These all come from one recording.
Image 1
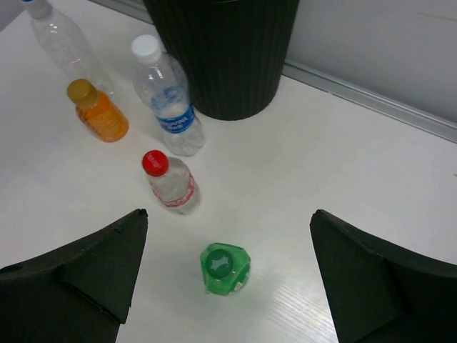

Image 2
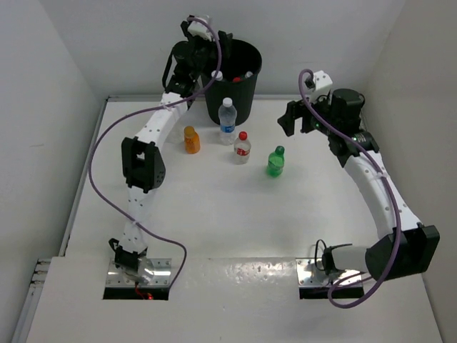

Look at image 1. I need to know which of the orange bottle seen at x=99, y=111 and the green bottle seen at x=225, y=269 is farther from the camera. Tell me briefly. the orange bottle
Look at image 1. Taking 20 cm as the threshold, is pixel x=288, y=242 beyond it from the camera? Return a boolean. true
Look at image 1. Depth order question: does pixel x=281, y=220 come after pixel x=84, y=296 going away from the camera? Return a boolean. true
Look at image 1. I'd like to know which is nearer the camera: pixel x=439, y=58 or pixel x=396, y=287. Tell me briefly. The nearer one is pixel x=396, y=287.
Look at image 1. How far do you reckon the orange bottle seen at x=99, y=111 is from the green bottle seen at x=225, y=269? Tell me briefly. ~33.4 cm
